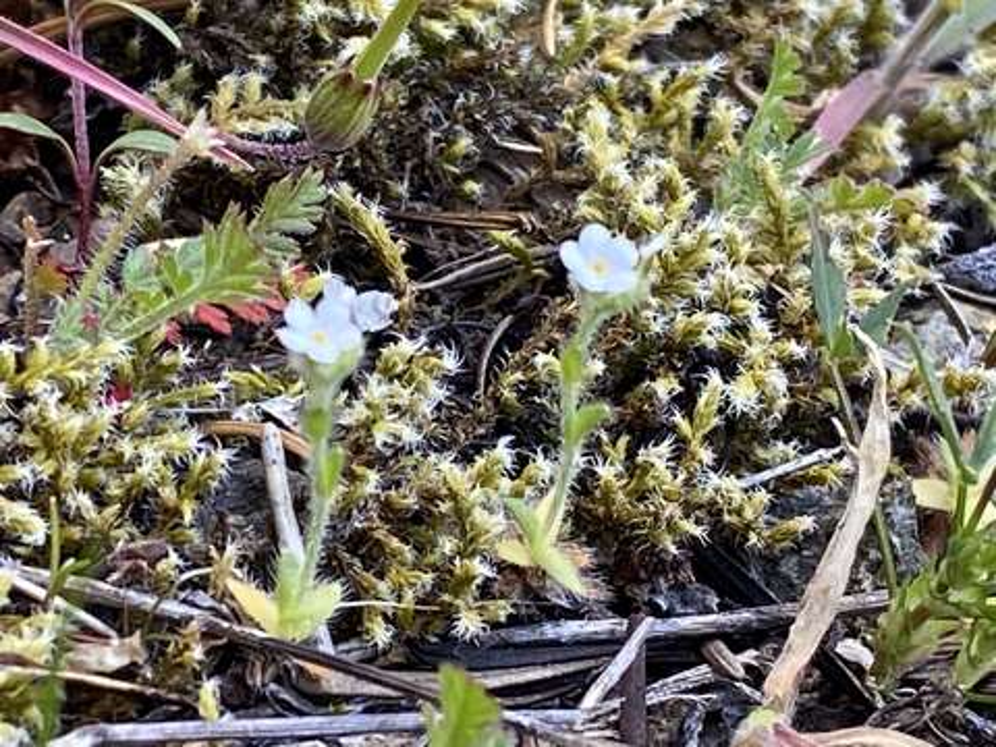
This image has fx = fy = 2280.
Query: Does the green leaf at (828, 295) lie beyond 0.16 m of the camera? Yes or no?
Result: yes
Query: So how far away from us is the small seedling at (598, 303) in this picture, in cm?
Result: The depth is 22.5 cm.
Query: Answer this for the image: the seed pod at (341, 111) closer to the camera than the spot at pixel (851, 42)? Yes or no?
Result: yes
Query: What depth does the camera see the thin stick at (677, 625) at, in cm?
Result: It's roughly 24.3 cm from the lens.
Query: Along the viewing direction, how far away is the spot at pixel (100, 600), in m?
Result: Close to 0.228 m.
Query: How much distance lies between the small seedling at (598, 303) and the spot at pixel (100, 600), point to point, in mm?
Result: I'd say 58 mm.
